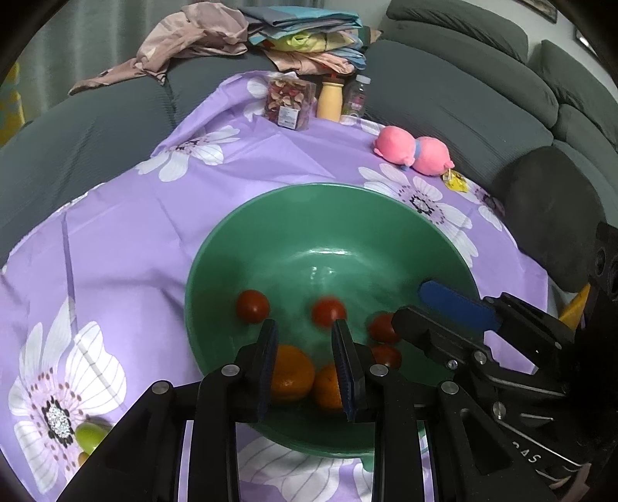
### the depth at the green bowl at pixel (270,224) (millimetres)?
203

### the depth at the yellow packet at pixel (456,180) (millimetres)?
475

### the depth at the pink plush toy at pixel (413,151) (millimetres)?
424

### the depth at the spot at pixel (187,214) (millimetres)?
265

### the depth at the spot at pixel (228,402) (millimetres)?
63

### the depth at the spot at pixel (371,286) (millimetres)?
232

